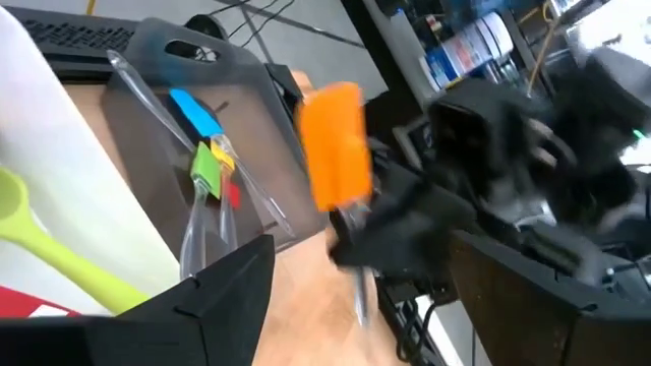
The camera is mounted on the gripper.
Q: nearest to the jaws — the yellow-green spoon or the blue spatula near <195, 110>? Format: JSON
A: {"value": "yellow-green spoon"}
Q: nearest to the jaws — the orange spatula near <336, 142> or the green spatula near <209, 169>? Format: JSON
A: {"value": "orange spatula"}
